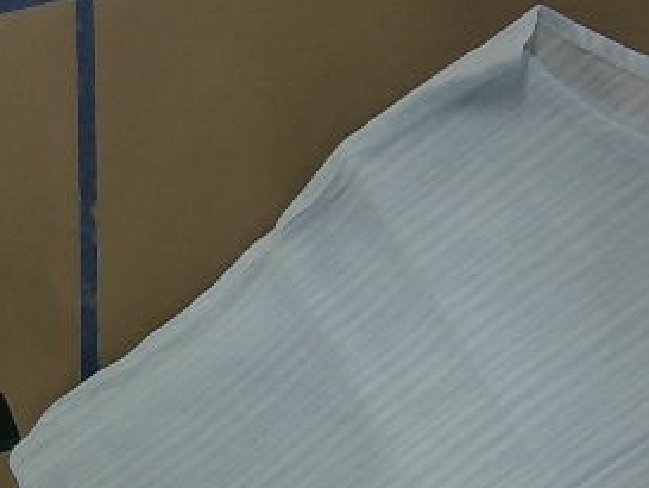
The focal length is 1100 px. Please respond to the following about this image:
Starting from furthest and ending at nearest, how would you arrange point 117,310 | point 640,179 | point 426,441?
point 117,310 > point 426,441 > point 640,179

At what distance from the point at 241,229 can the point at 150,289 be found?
0.051 m

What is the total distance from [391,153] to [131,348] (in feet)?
0.475

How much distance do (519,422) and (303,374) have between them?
89 mm

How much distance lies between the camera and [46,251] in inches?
19.63

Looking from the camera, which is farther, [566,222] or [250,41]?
[250,41]

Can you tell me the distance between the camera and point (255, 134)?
0.452m

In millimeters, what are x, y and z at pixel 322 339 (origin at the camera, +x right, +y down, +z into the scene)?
(-1, 38, 432)

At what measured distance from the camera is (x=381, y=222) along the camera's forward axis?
0.422 m

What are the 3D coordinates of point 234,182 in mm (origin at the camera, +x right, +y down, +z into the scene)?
(-37, -25, 456)

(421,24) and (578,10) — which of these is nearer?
(578,10)

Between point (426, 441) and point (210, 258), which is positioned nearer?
point (426, 441)

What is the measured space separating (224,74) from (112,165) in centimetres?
6.7

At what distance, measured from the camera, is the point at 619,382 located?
1.247 ft

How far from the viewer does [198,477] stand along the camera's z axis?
17.77 inches

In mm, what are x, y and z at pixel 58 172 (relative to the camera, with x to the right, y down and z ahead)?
(-121, -32, 498)

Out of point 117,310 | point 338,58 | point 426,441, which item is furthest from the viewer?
point 117,310

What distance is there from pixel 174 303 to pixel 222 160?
6.4 cm

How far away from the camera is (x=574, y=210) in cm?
39.0

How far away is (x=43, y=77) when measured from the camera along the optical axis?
1.659 feet

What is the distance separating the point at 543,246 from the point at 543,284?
0.013 m

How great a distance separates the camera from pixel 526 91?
400 millimetres

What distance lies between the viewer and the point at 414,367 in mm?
414
